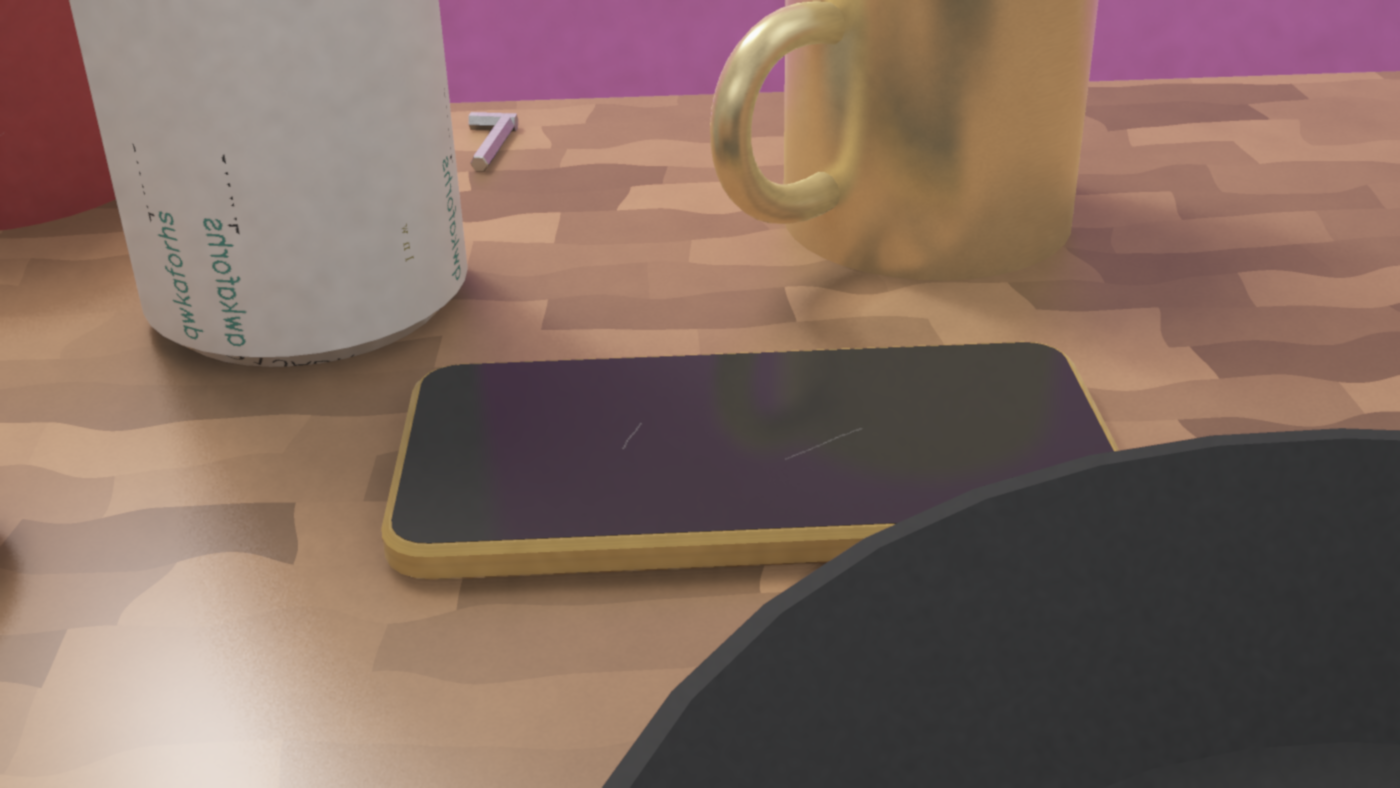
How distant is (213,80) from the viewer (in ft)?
1.020

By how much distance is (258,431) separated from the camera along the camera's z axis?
0.329m

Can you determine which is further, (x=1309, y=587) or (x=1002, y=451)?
(x=1002, y=451)

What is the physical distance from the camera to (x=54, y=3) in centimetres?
40.5

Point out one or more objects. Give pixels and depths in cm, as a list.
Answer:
- phone (715,454): 30.2 cm

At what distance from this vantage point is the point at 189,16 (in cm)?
30.4

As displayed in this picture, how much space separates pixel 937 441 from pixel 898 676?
0.098 metres

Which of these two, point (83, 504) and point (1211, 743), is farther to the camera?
point (83, 504)

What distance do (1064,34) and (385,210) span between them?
0.542 feet

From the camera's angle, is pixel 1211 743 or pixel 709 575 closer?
pixel 1211 743

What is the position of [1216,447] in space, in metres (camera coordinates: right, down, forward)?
(0.080, 0.008, 0.235)

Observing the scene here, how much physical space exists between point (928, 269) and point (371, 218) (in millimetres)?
139

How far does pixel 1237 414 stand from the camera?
0.327 meters

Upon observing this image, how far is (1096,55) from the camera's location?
2.155 feet

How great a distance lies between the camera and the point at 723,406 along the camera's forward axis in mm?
318

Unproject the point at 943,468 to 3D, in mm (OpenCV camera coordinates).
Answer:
(48, 15, 297)

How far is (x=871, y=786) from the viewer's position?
0.208 metres

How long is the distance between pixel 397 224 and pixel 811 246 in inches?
4.45
